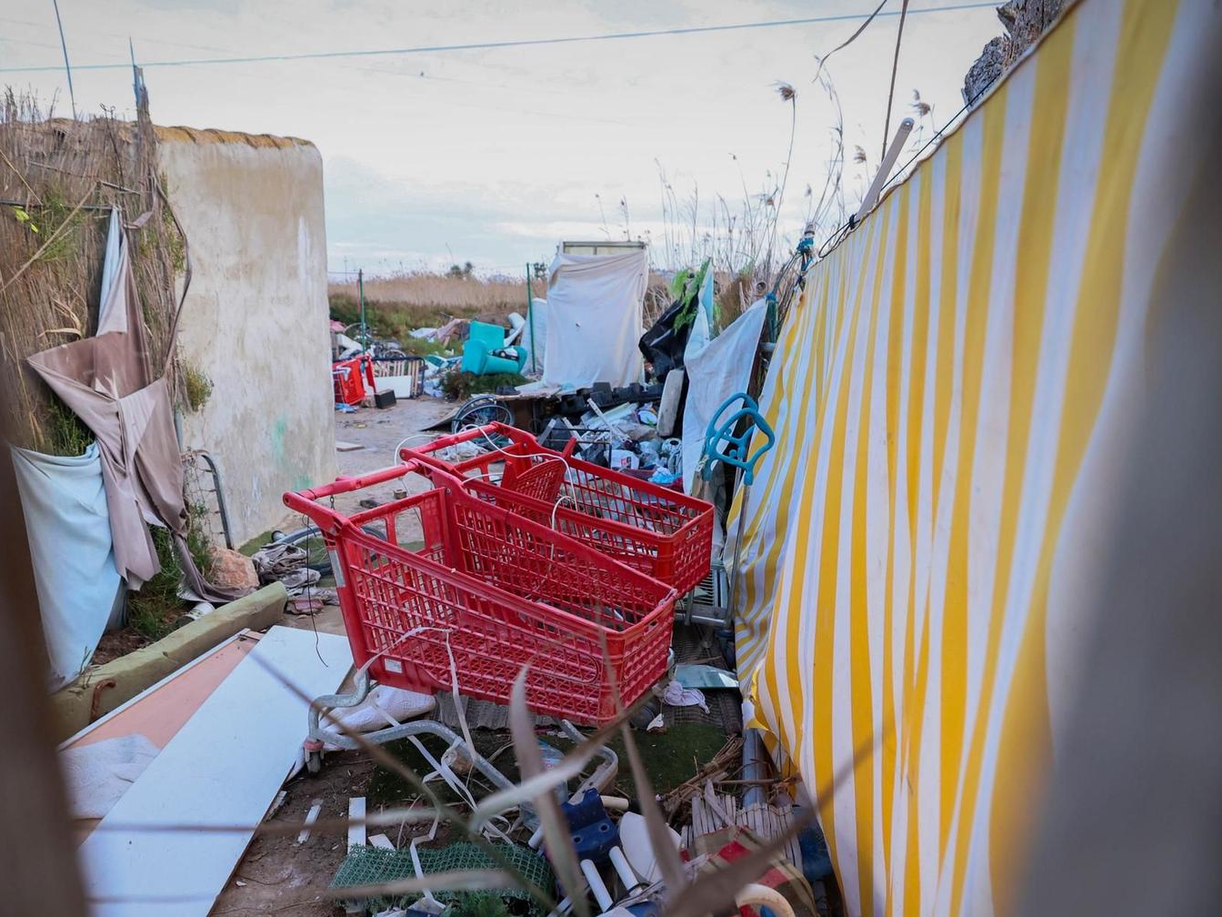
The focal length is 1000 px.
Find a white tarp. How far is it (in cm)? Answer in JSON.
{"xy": [68, 552], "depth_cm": 287.7}
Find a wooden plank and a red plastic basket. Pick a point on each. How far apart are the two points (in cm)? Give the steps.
Wooden plank: pixel (190, 798), depth: about 226.5 cm
Red plastic basket: pixel (488, 603), depth: about 212.8 cm
Offset in the image plane: about 81.2 cm
Depth offset = 226.5 - 212.8 = 13.7 cm
Distance = sqrt(offset in the image plane^2 + depth offset^2) = sqrt(81.2^2 + 13.7^2) = 82.3 cm
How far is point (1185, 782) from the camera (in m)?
0.466
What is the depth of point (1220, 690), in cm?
46.0
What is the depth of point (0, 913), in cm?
49.4
